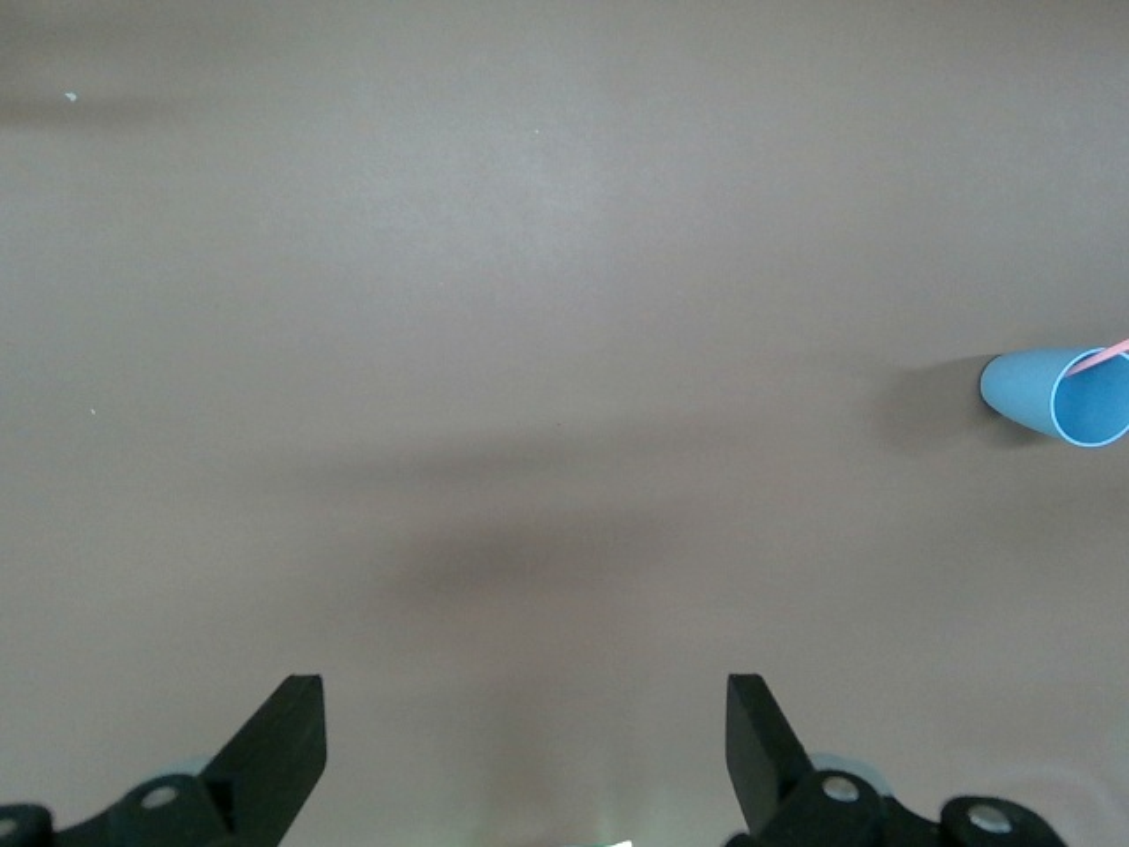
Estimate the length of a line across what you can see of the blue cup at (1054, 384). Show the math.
Real size ~ 7.2 cm
Endpoints: (1054, 350), (1054, 434)
Size in pixels = 434 - 350 = 84 px
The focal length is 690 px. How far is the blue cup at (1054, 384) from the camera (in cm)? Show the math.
Depth = focal length * real size / size in pixels = 690 * 7.2 / 84 = 59.1 cm
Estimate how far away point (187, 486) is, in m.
0.597
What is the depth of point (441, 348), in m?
0.585
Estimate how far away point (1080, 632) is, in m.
0.698
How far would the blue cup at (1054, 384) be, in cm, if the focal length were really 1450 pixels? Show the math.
Depth = focal length * real size / size in pixels = 1450 * 7.2 / 84 = 124.3 cm
